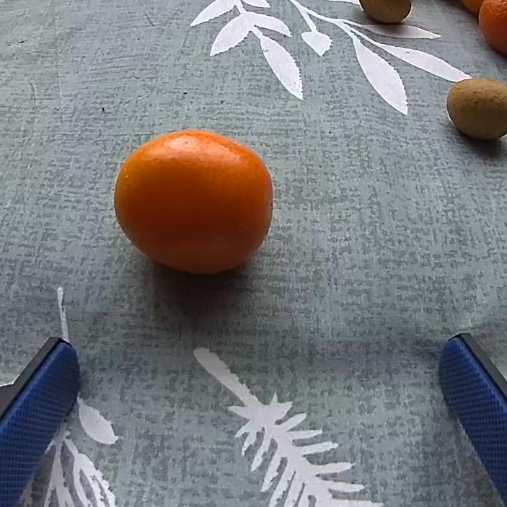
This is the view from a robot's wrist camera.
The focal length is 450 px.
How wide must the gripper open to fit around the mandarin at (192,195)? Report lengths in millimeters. 40 millimeters.
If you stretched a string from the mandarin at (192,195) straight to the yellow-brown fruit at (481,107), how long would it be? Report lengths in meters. 0.114 meters.
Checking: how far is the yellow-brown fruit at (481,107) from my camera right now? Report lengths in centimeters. 14.8 centimeters.
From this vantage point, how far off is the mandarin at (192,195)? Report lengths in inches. 4.0 inches.
